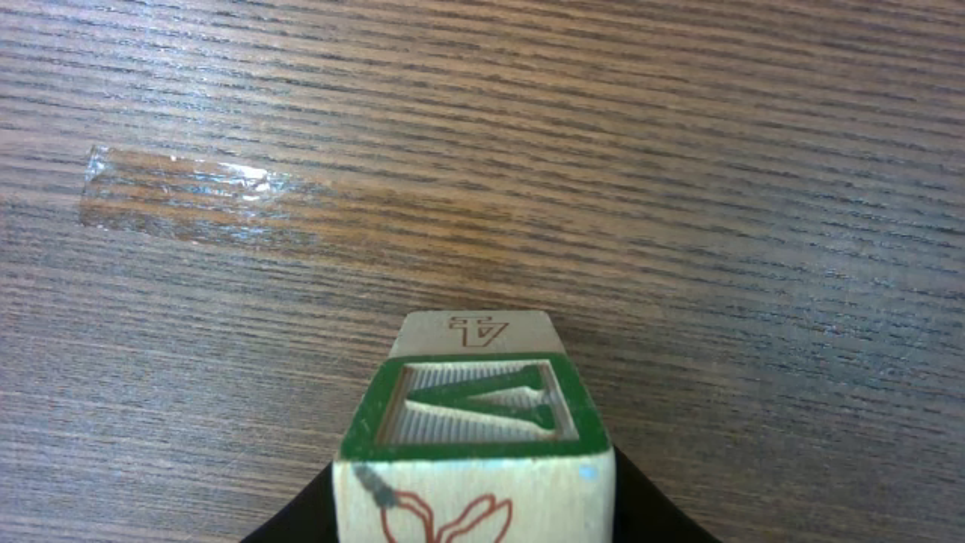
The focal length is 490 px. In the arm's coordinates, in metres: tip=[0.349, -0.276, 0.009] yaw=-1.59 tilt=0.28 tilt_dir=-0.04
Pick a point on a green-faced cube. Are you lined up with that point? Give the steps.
Green-faced cube: at (474, 462)
Going straight down, the gripper lands at: (479, 402)
Error right in the image ~ 0.000 m
Error up in the image ~ 0.019 m (measured parallel to the ground, though from here the point appears below the landing spot)
Image right, in the arm's axes = (cos(yaw), sin(yaw)) = (cos(-1.59), sin(-1.59)) = (-0.019, -1.000)
Image up, in the arm's axes = (-sin(yaw), cos(yaw)) = (1.000, -0.019)
Move = error right * image right + error up * image up = 0.000 * (-0.019, -1.000) + 0.019 * (1.000, -0.019) = (0.019, 0.000) m
New position = tip + move = (0.349, -0.276) + (0.019, 0.000) = (0.368, -0.276) m
Distance to move = sqrt(0.019**2 + 0.000**2) = 0.019 m
Lined up (within 0.02 m)? 0.019 < 0.02, so yes
